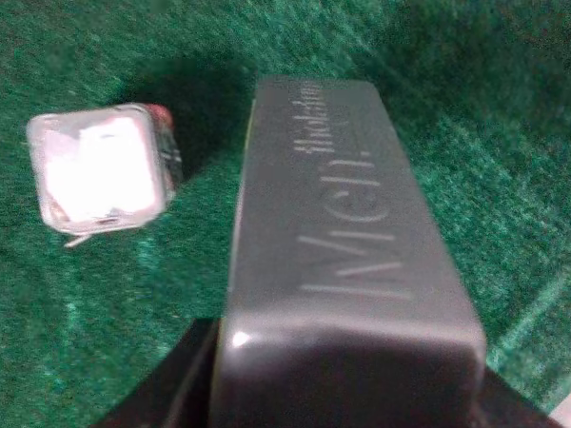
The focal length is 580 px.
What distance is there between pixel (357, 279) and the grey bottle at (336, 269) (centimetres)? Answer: 0.3 cm.
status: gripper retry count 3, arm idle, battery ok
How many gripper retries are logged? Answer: The log shows 3 gripper retries.
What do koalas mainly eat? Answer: Eucalyptus leaves
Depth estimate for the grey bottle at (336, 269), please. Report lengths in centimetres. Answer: 8.5 cm.
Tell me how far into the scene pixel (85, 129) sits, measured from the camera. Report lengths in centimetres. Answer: 20.1 cm.
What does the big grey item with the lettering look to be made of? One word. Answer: Plastic
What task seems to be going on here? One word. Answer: Grasping
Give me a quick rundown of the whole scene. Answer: A grey item with raised lettering on its side fills the middle of the view, close to the camera. To its left is a small, clear, squarish item with a bright white glare on it. Both are over a green, carpet-like surface, and the image is a bit blurry.
